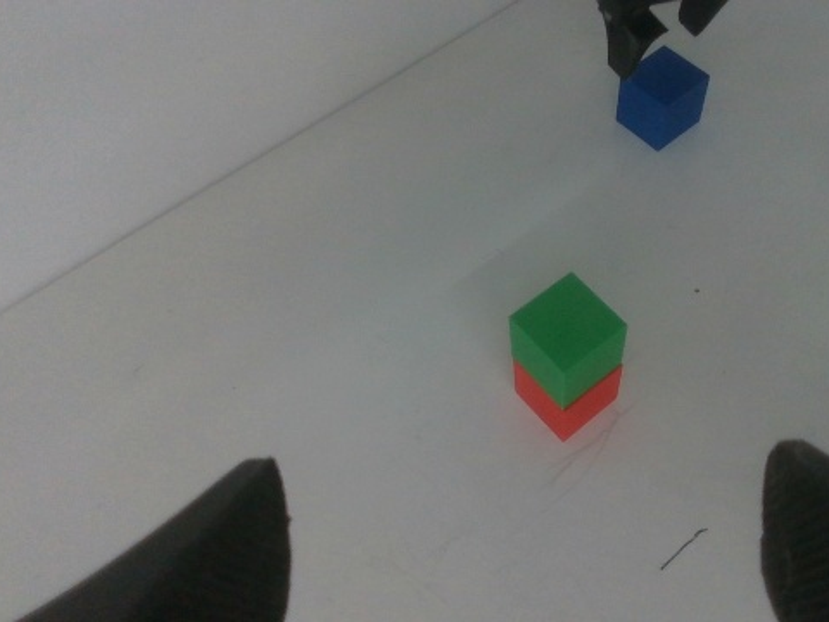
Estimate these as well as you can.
Prompt: Is the green cube to the gripper's left or to its right?
Response: right

Prompt: What is the projected distance from the fingertips to the green cube along the approach direction in centimetres?
Response: 30.0 centimeters

